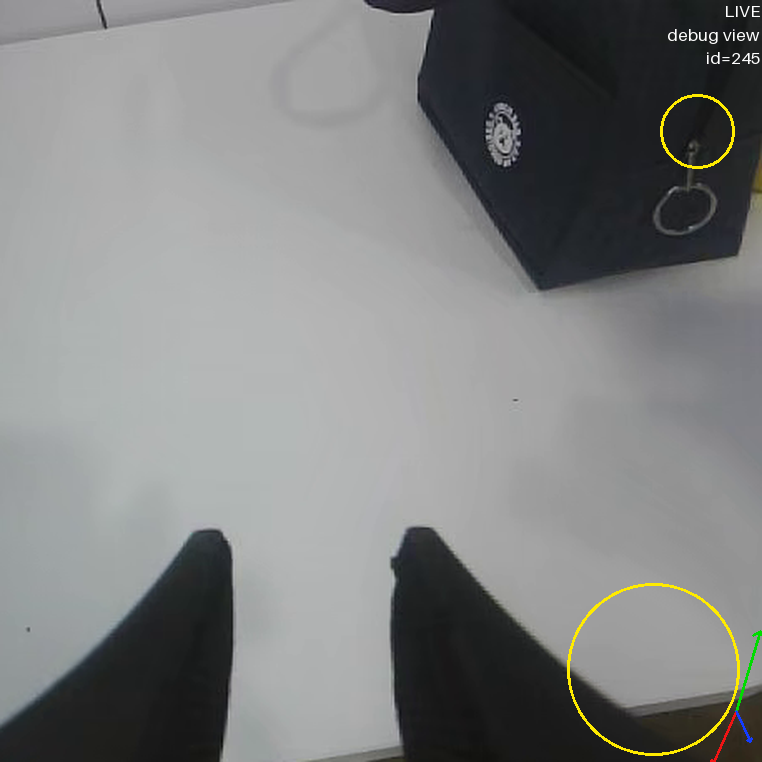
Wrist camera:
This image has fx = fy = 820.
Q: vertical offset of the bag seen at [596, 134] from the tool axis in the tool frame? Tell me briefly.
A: Roughly 4.5 centimetres up.
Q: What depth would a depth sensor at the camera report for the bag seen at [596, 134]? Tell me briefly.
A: Approximately 35.2 centimetres.
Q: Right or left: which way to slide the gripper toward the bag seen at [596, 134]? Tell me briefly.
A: Right for the bag seen at [596, 134].
